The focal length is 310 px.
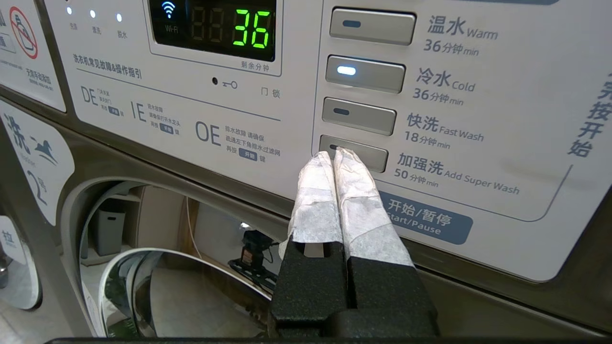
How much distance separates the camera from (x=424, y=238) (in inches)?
5.25

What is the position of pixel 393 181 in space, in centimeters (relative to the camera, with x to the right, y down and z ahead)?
(3.9, 0.5, 14.3)

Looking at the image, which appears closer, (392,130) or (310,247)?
(310,247)

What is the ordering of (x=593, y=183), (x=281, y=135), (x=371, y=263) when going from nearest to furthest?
(x=371, y=263), (x=593, y=183), (x=281, y=135)

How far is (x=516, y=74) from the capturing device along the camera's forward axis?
11.1cm

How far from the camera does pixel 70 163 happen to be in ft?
0.85

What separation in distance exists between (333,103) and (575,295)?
0.12 metres

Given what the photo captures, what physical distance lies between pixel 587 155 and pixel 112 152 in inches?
10.15

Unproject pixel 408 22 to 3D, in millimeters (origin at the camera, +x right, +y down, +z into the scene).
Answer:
(39, -58, 120)

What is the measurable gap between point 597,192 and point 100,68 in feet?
0.83

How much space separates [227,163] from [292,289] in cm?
10.3

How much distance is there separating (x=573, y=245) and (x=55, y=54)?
0.969 ft

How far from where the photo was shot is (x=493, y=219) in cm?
11.7

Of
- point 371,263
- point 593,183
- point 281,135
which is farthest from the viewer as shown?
point 281,135

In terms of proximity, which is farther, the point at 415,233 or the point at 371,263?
the point at 415,233

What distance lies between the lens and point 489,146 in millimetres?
121

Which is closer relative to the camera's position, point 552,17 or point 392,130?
point 552,17

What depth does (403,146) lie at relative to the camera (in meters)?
0.14

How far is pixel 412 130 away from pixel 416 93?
0.01 metres

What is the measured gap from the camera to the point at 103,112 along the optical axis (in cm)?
20.1

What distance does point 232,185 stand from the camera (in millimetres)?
169

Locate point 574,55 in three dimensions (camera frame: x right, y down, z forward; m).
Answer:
(0.088, -0.038, 0.102)

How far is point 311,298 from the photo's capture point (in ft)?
0.25
